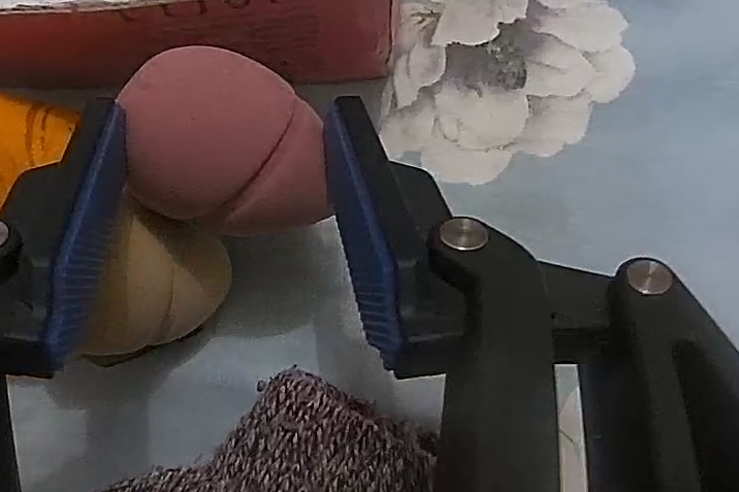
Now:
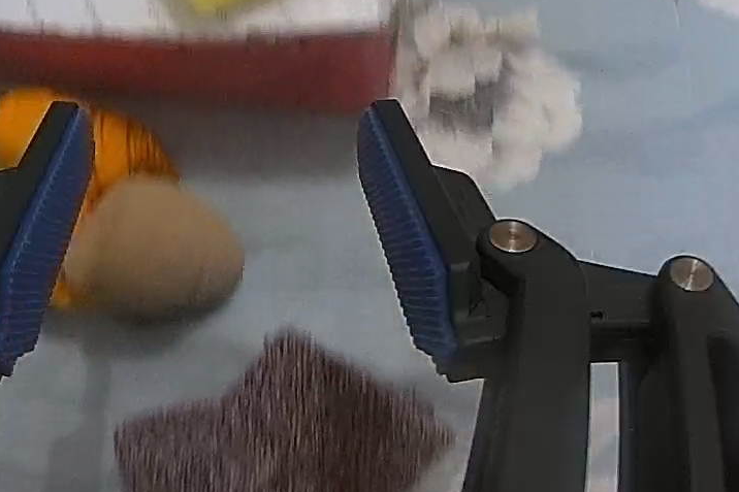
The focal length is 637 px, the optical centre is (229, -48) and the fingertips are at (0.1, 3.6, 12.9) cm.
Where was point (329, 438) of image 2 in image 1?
out of view
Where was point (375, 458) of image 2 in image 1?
out of view
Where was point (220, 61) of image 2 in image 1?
[177, 25]
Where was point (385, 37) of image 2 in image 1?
out of view
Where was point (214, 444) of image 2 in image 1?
out of view
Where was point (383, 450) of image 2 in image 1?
out of view
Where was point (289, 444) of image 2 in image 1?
out of view
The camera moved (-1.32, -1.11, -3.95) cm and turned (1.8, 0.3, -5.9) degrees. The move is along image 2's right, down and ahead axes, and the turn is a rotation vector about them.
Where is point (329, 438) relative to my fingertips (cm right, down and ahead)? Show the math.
Same point in image 1: out of view, so can't triangulate
Estimated depth ≈ 11.4 cm
Right of the camera ≈ 2.3 cm
Down from the camera ≈ 11.2 cm
From the fingertips = (right, down, depth) − fingertips = (2.3, 11.2, 11.4) − (0.1, 3.6, 12.9) = (2.2, 7.6, -1.5) cm
Would the fingertips close on that exact spot? no
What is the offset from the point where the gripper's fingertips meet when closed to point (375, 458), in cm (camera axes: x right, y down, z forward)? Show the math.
Same point in image 1: out of view, so can't triangulate
Estimated depth ≈ 11.1 cm
Right of the camera ≈ 3.4 cm
Down from the camera ≈ 11.9 cm
From the fingertips = (right, down, depth) − fingertips = (3.4, 11.9, 11.1) − (0.1, 3.6, 12.9) = (3.3, 8.3, -1.8) cm
Would the fingertips close on that exact spot? no
